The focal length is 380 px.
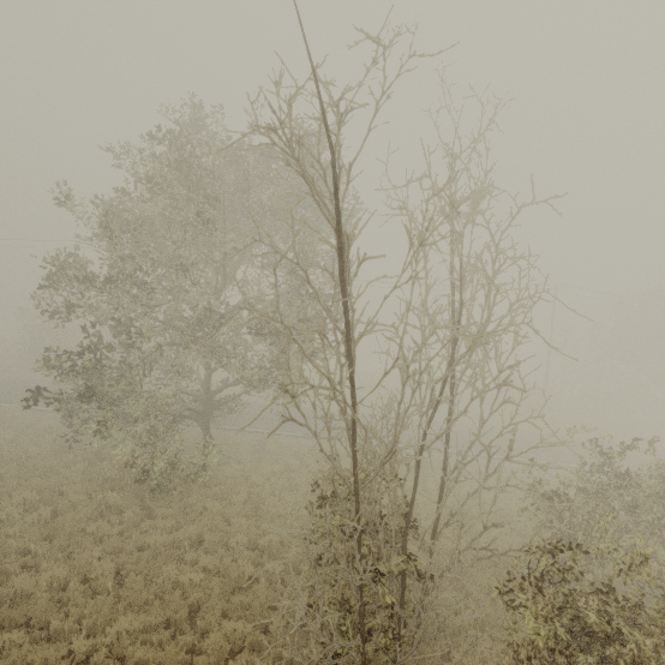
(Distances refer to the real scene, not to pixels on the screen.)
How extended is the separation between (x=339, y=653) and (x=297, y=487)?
9.64 m

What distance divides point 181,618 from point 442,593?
6646 mm

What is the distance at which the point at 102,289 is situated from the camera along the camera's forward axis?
435 inches

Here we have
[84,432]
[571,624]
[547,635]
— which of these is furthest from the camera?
[84,432]

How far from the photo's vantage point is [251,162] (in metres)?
14.1

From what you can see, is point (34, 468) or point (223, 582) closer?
point (223, 582)

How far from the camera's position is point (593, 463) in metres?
10.3

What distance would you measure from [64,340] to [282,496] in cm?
2811

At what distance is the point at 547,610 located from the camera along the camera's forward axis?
4.85 metres

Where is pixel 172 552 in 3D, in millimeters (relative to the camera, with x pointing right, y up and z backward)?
(-4477, -6174, -10554)

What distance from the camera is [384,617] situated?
6090mm

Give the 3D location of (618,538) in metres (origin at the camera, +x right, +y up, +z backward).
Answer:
(7.34, -5.29, -9.69)

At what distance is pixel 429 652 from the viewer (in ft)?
25.5

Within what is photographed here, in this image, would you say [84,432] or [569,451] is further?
[569,451]

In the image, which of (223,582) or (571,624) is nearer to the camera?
(571,624)

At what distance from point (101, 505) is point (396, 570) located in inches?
431

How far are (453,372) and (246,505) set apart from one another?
9500 millimetres

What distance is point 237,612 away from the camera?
28.1 ft

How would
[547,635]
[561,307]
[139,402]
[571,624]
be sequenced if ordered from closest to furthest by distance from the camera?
[547,635] → [571,624] → [139,402] → [561,307]

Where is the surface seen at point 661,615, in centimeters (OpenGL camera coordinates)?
(423, -364, -483)
